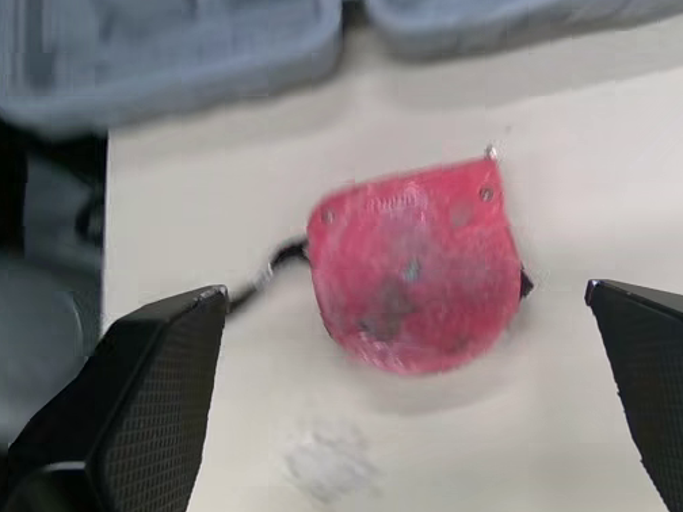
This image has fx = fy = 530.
Give the depth of the spot at <615, 318> relative to the camera. [cm]
Answer:
9.2 centimeters
From the camera's point of view, is the spot at <409, 411> or the spot at <31, 92> farther away?
Answer:
the spot at <31, 92>
Estimate the camera's range to the spot at <348, 103>. [cm]
Answer:
17.7 centimeters
